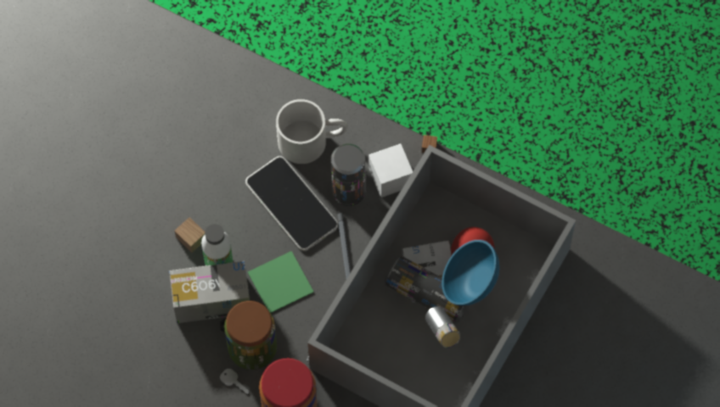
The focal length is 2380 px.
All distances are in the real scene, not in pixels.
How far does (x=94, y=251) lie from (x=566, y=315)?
2.488 feet

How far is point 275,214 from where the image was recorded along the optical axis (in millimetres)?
3810

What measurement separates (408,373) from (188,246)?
0.406m

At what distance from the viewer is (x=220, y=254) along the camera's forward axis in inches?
145.41

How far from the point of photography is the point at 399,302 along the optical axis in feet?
12.323

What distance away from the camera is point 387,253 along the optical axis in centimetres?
378.9

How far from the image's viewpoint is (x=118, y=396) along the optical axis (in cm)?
370.0

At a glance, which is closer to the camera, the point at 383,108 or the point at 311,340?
the point at 311,340

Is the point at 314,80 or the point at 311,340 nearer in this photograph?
the point at 311,340

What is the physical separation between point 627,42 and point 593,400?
4.584 ft

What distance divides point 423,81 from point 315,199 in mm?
1113

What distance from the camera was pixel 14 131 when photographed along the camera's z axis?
387.9 centimetres

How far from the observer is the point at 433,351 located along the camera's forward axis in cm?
372.4

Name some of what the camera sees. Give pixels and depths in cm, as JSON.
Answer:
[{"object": "phone", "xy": [291, 203], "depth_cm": 381.8}, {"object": "can", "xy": [422, 287], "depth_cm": 368.7}]

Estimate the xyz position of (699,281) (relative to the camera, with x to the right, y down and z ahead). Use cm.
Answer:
(53.8, 12.5, 377.1)

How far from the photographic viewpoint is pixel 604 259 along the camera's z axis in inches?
149.09

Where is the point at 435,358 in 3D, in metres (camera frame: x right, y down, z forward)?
(0.118, 0.243, 3.719)

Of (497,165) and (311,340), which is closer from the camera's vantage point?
(311,340)
